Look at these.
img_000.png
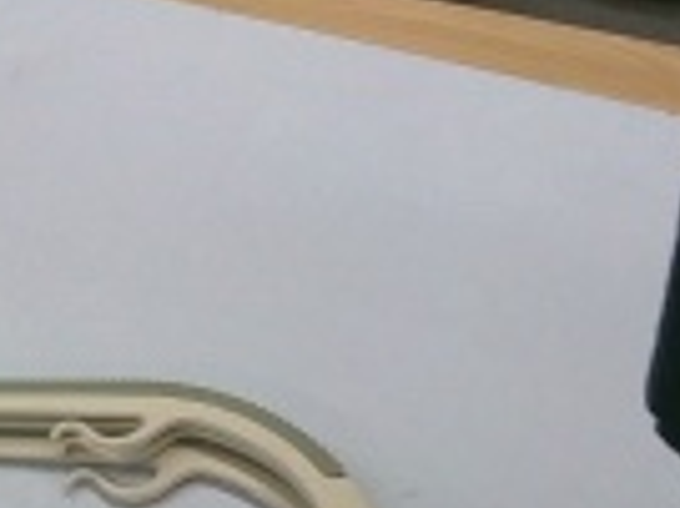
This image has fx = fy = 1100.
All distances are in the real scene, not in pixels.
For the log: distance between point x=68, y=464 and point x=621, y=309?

17.2 cm.

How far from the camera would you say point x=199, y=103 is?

44.4 cm.

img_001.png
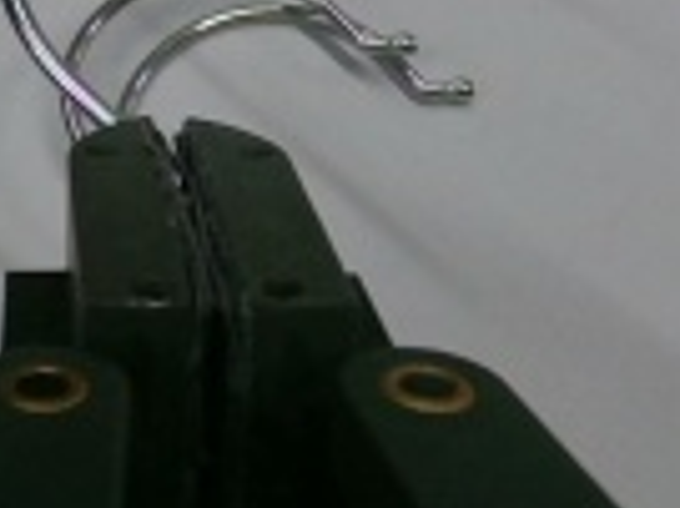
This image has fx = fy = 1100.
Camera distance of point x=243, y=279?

8.3 cm.

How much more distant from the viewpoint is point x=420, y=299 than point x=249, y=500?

7.1 cm.

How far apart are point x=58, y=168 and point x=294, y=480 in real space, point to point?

8.7 cm.

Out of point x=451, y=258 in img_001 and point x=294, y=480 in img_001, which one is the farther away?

Point x=451, y=258 in img_001.

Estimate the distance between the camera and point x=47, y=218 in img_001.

15.3 cm.

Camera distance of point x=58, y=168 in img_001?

15.6 cm.

